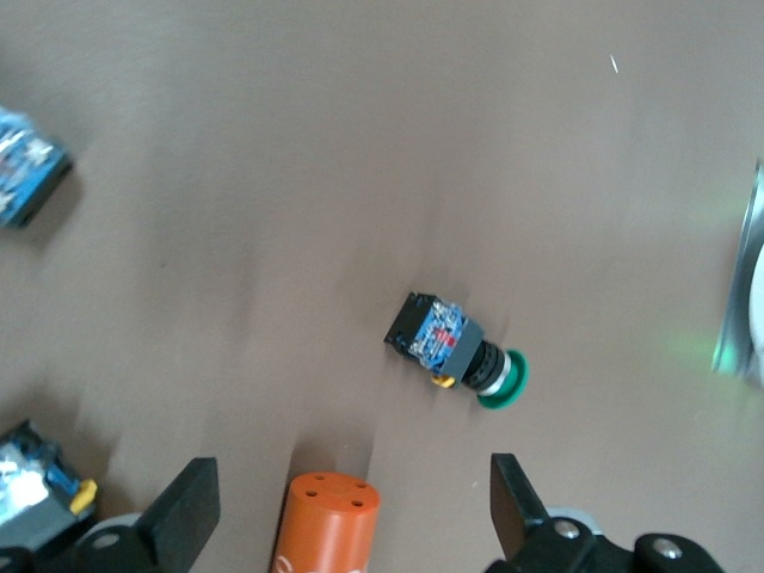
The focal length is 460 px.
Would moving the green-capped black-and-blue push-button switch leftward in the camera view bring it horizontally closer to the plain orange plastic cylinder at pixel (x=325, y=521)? yes
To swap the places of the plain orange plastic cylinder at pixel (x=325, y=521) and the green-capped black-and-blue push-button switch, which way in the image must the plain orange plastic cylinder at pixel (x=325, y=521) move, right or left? right
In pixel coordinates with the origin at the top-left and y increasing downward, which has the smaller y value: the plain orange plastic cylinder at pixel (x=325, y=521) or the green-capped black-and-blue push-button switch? the green-capped black-and-blue push-button switch
